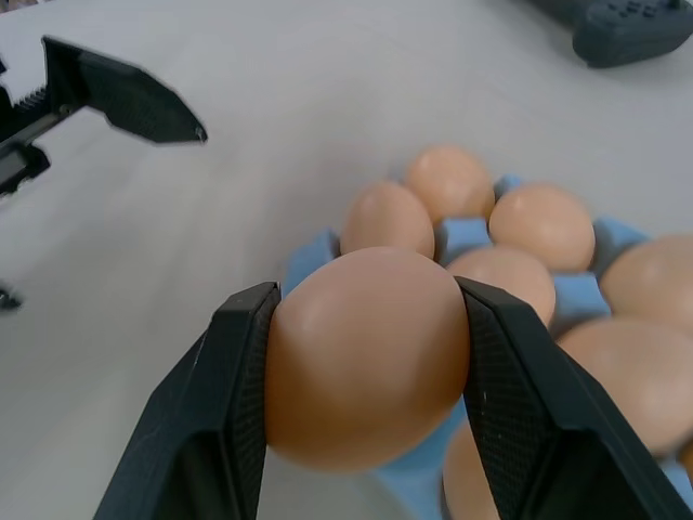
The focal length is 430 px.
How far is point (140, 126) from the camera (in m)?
0.192
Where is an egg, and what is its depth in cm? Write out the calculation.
Pixel: (369, 340)
Edges: (367, 249), (367, 468)
Size in pixels = 468 - 249 = 219 px
True size ~ 4.4 cm
Distance = focal length * true size / size in pixels = 430 * 4.4 / 219 = 8.6 cm
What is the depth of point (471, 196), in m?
0.197
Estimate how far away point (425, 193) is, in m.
0.199
